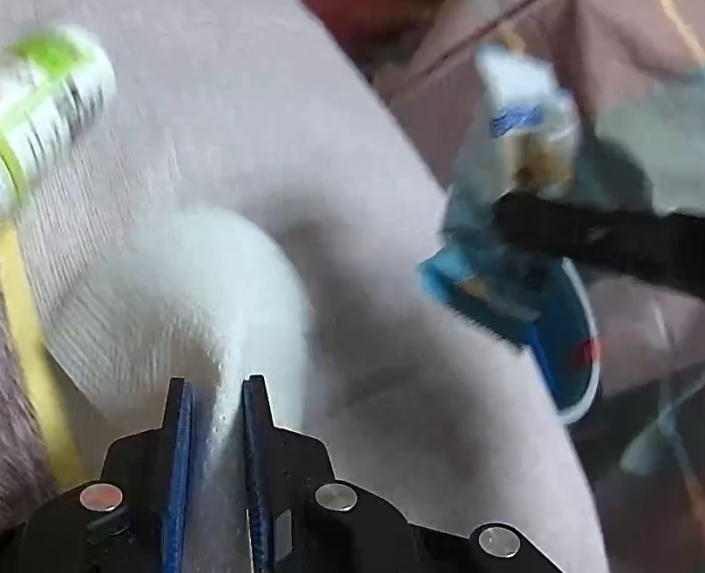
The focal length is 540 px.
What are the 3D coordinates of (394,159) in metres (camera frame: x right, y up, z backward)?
(0.029, 0.080, -0.336)

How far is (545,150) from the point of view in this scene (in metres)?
0.18

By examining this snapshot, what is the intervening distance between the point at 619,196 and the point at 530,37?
189mm

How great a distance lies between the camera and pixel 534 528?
0.846ft

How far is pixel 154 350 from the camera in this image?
137 mm

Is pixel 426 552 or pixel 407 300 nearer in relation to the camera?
pixel 426 552

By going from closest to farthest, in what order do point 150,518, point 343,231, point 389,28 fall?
point 150,518
point 343,231
point 389,28

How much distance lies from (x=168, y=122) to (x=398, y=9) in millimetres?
601

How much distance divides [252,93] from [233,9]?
3.63 inches

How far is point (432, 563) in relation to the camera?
76 mm

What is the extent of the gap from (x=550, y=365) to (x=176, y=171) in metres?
0.45

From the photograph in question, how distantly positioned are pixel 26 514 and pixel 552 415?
0.940 feet

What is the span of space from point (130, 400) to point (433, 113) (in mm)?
505

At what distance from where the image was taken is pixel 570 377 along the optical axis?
1.653ft

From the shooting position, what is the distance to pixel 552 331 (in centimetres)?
55.3

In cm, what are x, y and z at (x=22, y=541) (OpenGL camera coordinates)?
(-4.3, -3.7, -5.8)

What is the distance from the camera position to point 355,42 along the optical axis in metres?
0.68

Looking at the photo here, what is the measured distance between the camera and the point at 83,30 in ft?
0.80

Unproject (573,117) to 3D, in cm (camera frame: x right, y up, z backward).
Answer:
(8.7, 6.1, -18.5)

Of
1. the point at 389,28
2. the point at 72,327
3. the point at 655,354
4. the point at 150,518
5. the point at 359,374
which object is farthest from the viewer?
the point at 389,28

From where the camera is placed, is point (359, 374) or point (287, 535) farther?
point (359, 374)

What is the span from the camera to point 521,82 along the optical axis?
17.8 cm

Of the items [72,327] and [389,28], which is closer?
[72,327]
